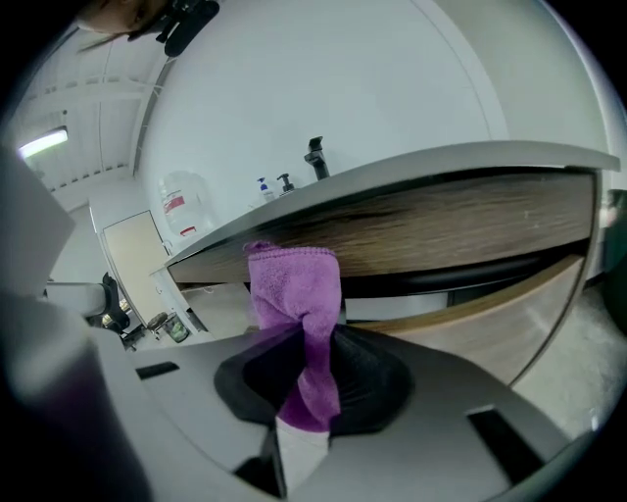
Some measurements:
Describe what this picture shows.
A wide-angle view from a gripper shows it holding a purple cloth in front of a wood-fronted vanity with an open drawer, with a black tap and pump bottles on top.
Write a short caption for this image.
Gripper holding a cloth by a vanity
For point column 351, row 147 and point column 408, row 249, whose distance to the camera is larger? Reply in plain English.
Given point column 351, row 147 and point column 408, row 249, the farther one from the lens is point column 351, row 147.
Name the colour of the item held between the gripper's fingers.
Purple
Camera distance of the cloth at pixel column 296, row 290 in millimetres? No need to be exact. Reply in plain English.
As far as I can tell, the cloth at pixel column 296, row 290 is 96 mm from the camera.
